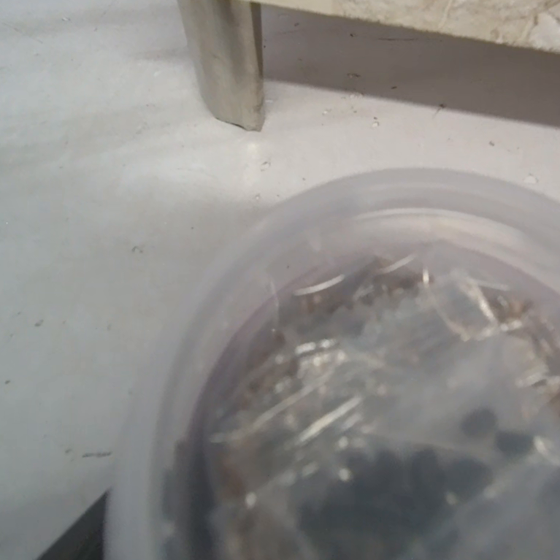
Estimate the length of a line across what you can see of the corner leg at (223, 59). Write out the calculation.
Physical span ~ 2.1 cm
Endpoints: (193, 60), (262, 58)
Span in pixels = sqrt((262 - 193)**2 + (60 - 58)**2) = 69 px
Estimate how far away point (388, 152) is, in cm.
16.4
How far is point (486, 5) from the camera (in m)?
0.114
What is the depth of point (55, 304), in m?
0.124
